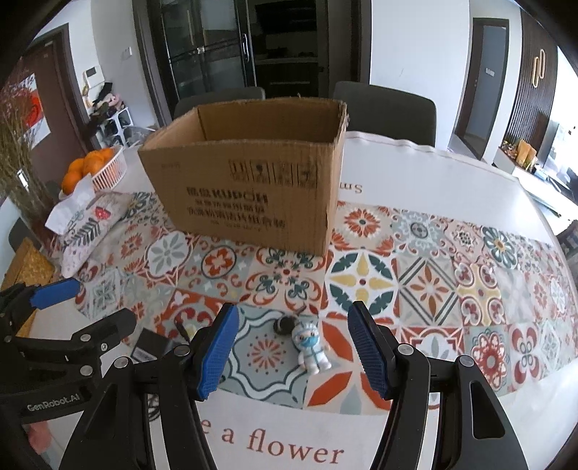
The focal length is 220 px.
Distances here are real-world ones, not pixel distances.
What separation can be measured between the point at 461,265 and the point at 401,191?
0.554 feet

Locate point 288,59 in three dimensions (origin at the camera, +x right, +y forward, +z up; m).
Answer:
(-0.059, 2.255, 2.614)

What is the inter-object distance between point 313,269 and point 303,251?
0.025 m

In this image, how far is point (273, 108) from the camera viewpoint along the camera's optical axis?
0.269 metres

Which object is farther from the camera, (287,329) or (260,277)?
(260,277)

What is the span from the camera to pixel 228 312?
0.103 metres

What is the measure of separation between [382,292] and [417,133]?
0.629 meters

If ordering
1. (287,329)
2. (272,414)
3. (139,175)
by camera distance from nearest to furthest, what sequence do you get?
1. (272,414)
2. (287,329)
3. (139,175)

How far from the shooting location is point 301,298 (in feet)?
0.805

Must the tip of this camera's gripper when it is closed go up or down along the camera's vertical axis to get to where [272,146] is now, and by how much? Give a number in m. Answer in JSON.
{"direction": "up", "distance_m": 0.119}

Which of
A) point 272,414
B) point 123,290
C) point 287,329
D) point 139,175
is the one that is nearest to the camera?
point 272,414

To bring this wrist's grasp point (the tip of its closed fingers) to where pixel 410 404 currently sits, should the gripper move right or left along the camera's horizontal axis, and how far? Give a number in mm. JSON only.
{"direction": "right", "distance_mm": 32}

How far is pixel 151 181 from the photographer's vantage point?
23.6cm

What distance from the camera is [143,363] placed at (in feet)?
0.209

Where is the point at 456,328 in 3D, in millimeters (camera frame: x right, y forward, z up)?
(195, 200, -95)

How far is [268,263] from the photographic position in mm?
277

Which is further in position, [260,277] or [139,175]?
[139,175]

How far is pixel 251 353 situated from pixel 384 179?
0.362m

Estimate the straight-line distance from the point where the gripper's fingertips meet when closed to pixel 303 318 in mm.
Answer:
108

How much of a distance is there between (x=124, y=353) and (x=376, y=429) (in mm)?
301

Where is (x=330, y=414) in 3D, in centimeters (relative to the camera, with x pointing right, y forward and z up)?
(3.6, 16.5, -15.6)

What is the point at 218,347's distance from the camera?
8.2cm

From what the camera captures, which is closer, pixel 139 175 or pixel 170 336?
pixel 170 336

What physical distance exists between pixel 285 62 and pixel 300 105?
3145 millimetres

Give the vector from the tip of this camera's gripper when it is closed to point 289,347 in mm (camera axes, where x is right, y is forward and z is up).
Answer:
(-4, 82, -63)

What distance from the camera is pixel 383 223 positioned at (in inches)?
12.15

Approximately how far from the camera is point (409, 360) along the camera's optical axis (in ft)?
0.205
